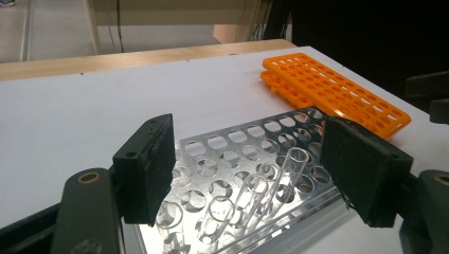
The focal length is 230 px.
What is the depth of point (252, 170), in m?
0.199
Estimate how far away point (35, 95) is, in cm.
33.2
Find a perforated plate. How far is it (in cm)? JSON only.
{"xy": [220, 156], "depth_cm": 20.5}
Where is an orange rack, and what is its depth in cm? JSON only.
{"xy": [298, 77], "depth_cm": 40.8}
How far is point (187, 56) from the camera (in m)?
0.543
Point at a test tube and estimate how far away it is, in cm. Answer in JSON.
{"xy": [168, 217], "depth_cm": 15.7}
